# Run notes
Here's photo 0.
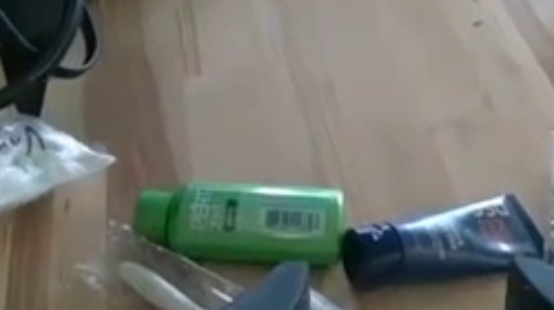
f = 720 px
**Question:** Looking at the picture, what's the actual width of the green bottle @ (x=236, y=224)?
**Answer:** about 3.6 centimeters

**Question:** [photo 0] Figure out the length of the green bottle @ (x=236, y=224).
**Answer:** about 9.7 centimeters

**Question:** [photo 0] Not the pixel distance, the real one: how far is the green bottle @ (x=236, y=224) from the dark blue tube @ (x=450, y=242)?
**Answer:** about 10.0 centimeters

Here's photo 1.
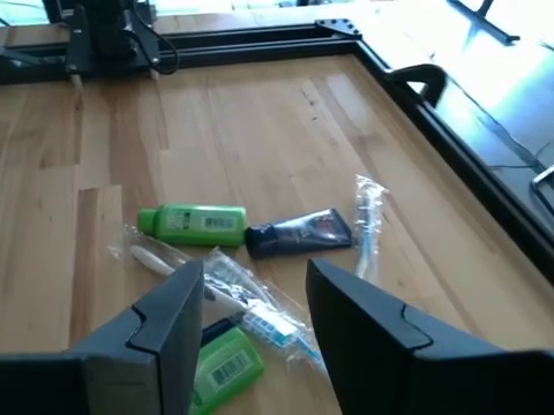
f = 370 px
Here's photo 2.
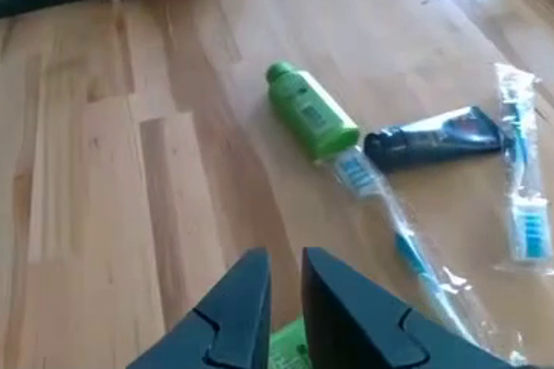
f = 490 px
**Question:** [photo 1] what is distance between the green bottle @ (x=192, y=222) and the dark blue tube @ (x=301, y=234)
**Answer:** about 9.7 centimeters

